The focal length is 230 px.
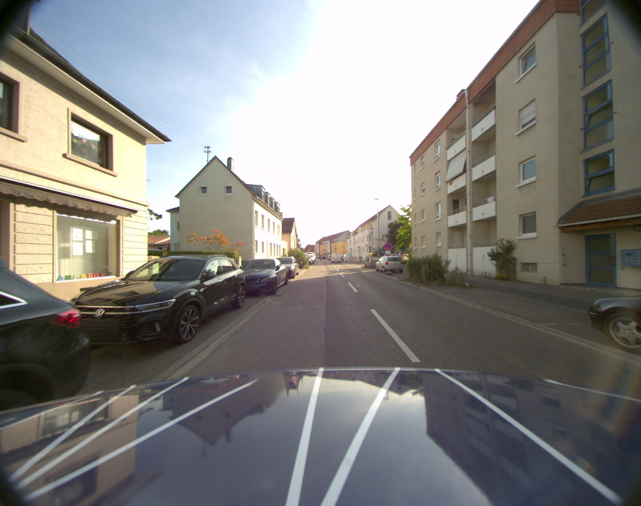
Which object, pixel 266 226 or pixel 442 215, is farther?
pixel 266 226

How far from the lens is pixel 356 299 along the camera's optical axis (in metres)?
8.66

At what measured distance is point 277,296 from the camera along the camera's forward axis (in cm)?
940

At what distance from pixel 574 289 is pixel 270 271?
13.2 m

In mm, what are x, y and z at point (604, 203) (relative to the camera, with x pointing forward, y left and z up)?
(9019, -11327, 2084)

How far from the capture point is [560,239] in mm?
9841

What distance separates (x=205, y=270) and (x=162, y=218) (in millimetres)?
23151

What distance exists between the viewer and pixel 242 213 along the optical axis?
78.8 feet

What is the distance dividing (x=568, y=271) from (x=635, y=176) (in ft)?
13.0

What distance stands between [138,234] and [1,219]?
154 inches

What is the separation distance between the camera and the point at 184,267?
15.9 feet

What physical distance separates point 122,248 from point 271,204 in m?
25.2

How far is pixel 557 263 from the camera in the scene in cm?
990

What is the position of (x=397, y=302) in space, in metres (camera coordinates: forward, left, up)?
(8.23, -2.76, -1.70)

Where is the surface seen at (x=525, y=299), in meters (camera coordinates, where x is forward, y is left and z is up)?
(8.56, -7.75, -1.65)

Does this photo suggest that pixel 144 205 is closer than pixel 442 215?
Yes

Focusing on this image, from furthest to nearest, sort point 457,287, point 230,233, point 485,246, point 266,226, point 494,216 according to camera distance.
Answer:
point 266,226
point 230,233
point 485,246
point 494,216
point 457,287

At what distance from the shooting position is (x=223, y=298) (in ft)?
18.0

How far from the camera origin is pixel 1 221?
5.63 metres

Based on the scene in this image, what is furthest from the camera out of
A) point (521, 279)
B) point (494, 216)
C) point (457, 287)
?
point (494, 216)

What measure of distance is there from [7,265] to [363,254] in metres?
57.8

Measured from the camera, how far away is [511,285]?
469 inches

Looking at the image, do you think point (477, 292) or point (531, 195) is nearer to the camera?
point (477, 292)
